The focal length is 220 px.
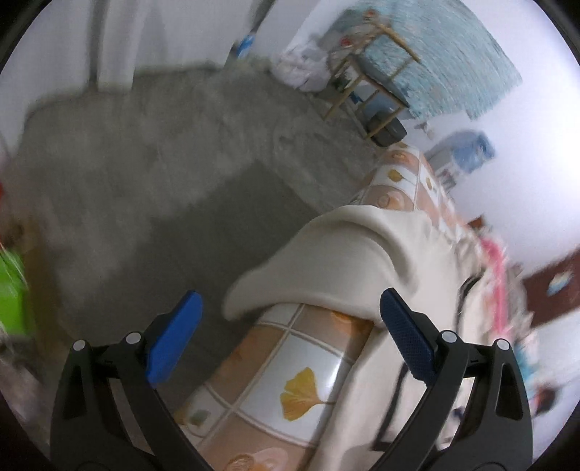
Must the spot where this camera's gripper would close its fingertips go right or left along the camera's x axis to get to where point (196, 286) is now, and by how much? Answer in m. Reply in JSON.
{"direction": "left", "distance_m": 0.285}

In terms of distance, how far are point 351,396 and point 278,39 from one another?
5.603 ft

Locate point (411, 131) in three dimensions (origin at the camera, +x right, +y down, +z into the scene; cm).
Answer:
(106.8, -88.4, 164.4)

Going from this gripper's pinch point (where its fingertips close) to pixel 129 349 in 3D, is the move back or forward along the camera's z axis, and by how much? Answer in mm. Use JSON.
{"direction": "back", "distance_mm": 77}

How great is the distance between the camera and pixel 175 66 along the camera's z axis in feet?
2.665

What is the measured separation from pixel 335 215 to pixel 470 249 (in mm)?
346

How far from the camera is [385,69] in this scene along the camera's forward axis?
1.335 metres

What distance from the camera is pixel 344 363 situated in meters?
0.196

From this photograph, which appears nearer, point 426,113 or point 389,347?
point 389,347

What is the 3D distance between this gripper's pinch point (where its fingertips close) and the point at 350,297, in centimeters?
12.3

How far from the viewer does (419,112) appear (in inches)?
58.62

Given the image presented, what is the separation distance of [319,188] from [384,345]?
0.862 m

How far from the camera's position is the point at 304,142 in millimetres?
1086

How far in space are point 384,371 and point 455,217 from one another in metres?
0.556

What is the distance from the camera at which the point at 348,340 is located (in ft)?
0.688

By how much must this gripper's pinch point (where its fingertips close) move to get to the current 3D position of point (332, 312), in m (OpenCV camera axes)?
(0.042, 0.051, 0.091)

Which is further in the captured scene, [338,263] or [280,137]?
[280,137]

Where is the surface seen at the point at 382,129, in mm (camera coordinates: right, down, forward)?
(646, -719, 1383)

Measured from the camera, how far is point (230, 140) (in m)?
0.858

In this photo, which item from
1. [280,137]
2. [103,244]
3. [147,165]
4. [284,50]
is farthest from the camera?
[284,50]

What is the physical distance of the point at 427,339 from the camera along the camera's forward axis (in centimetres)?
6.5

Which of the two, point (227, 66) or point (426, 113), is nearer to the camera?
point (227, 66)

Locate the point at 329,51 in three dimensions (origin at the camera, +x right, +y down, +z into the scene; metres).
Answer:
(0.294, -1.422, 1.327)

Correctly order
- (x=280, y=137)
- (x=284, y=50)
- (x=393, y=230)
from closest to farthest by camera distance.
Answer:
(x=393, y=230)
(x=280, y=137)
(x=284, y=50)

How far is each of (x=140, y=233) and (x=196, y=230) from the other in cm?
18.7

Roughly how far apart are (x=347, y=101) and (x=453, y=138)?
3.349ft

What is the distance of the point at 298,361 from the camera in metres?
0.185
